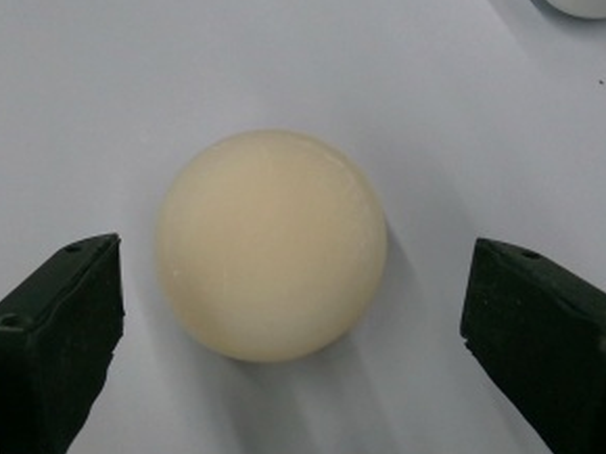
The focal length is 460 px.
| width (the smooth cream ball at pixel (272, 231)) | 62 millimetres |
